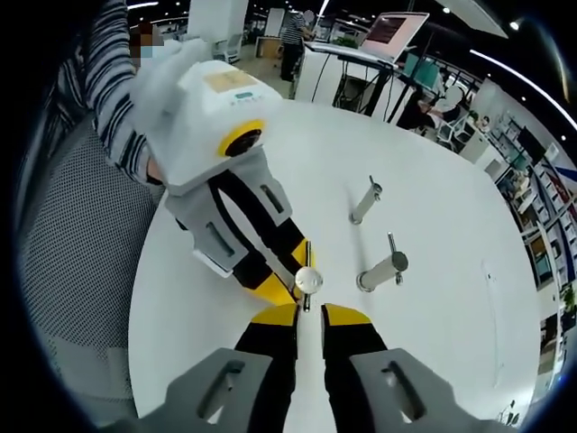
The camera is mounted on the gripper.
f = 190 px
Pixel (457,198) is further than pixel (230,209) by how much (centimetres)?
=> 12.8 centimeters
please estimate depth for pixel (376,152)
Report lengths in centimetres.
=> 35.3 centimeters
depth of pixel (438,301)
Report lengths in centimetres.
=> 19.4 centimeters
Depth check: is pixel (398,319) in front of pixel (334,133) from the camera's point of view?
=> Yes
